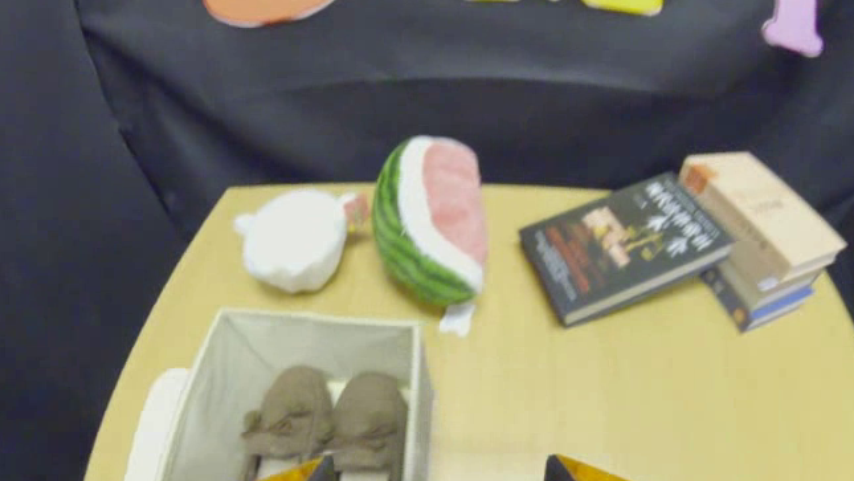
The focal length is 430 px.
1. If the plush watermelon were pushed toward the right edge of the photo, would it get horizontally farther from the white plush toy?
yes
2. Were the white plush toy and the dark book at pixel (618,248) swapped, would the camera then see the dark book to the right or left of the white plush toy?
left
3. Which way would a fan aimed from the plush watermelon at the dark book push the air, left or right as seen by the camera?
right
